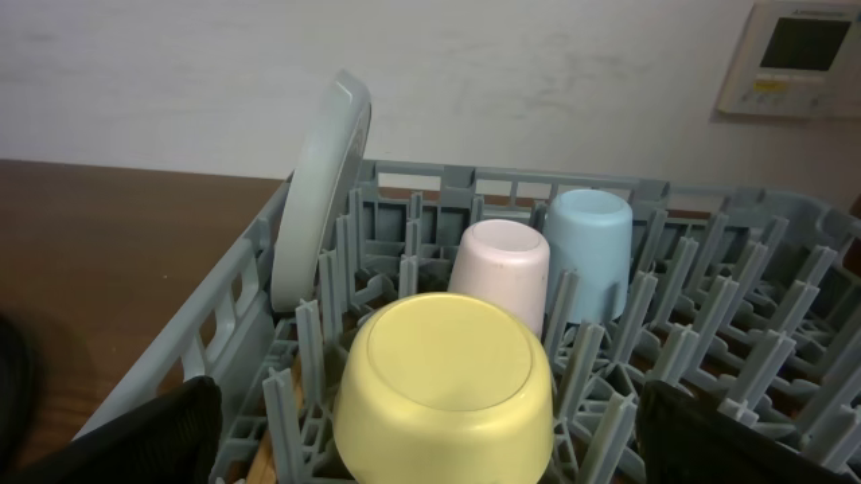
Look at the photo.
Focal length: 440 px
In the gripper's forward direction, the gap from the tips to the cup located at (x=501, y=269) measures 16.5 cm.
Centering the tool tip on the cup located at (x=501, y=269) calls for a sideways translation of 4.5 cm to the right.
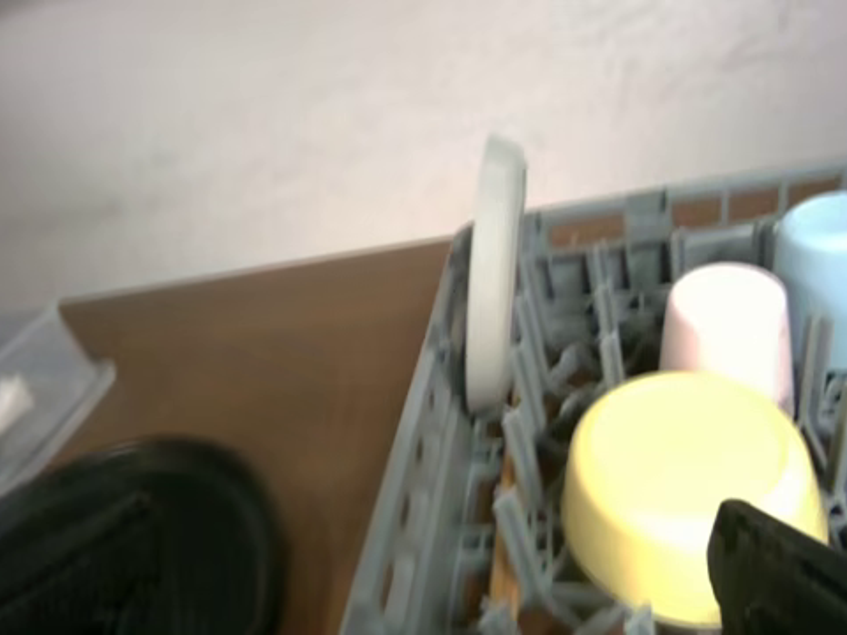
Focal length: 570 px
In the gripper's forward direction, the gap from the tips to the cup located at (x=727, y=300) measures 20.4 cm.
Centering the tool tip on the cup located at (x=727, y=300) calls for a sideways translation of 15.2 cm to the right.
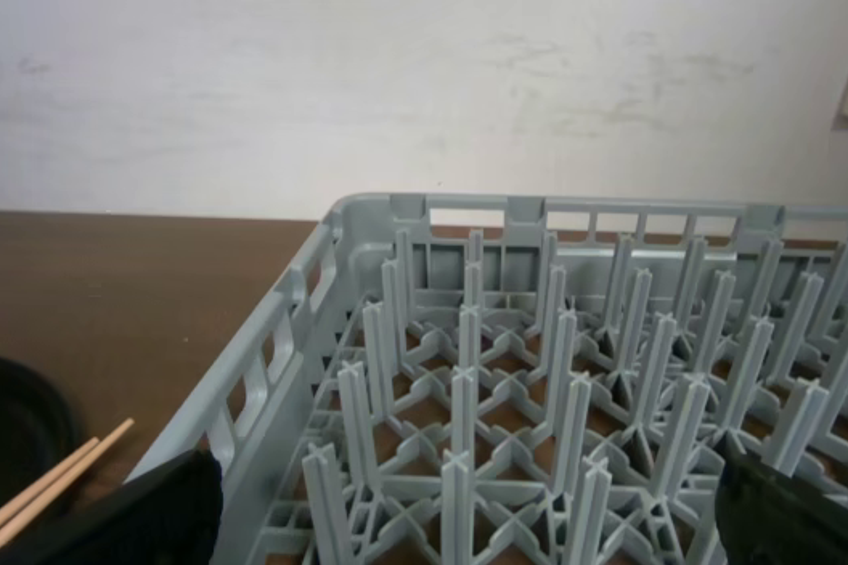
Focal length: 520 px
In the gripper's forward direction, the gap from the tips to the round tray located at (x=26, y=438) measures 17.6 cm.
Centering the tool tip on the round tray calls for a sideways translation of 27.1 cm to the left.
